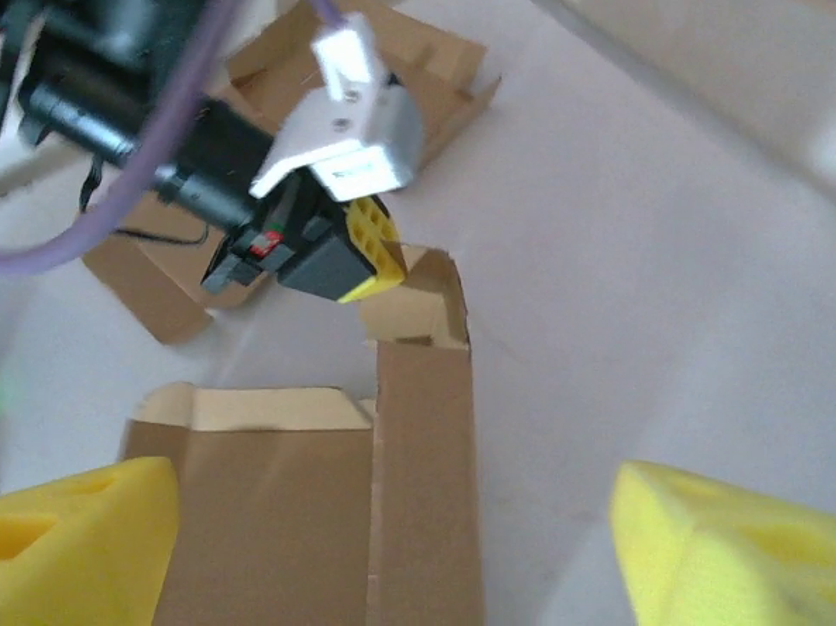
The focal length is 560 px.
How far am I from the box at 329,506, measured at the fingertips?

33.7 cm

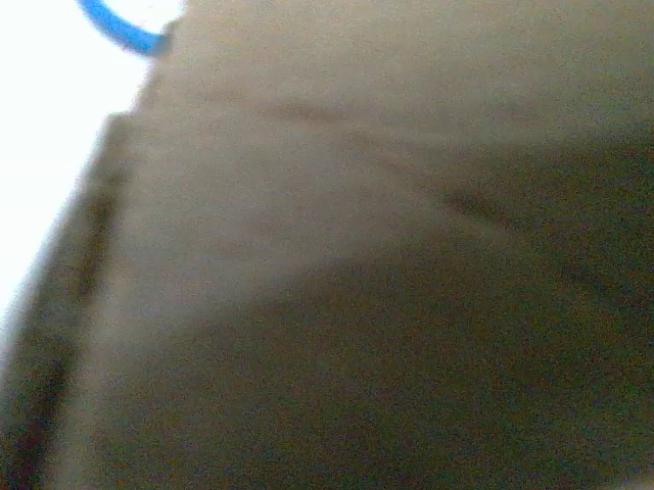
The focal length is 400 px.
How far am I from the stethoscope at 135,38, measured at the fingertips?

18.2 cm

